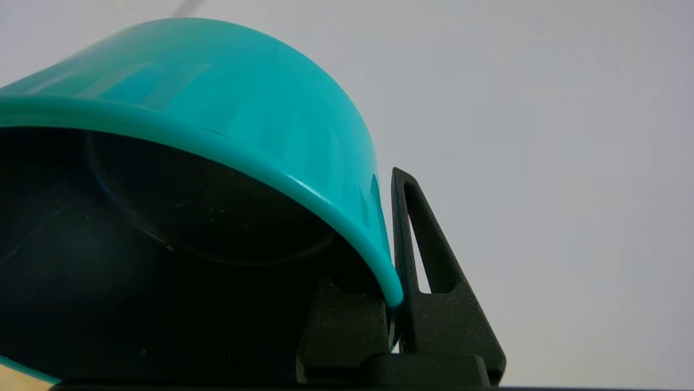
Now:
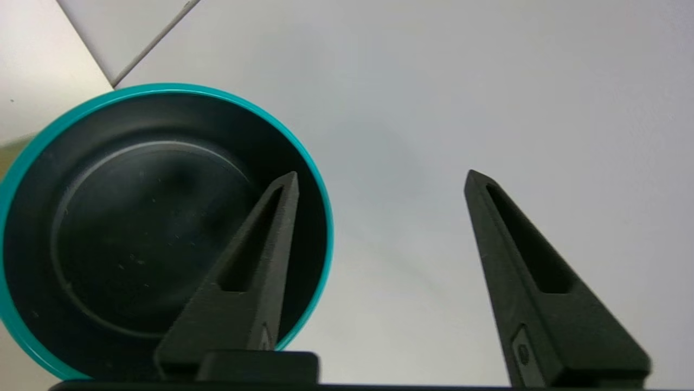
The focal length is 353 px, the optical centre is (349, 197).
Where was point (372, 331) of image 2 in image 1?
out of view
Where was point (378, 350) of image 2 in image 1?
out of view
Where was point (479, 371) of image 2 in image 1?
out of view
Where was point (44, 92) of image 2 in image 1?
out of view
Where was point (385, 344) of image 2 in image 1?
out of view
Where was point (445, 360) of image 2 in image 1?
out of view
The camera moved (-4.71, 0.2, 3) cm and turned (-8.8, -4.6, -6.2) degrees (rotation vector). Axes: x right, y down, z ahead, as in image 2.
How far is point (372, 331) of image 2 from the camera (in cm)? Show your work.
In image 1: out of view, so can't triangulate
Depth ~ 29.8 cm
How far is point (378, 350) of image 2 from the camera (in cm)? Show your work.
In image 1: out of view, so can't triangulate
Depth ~ 30.4 cm
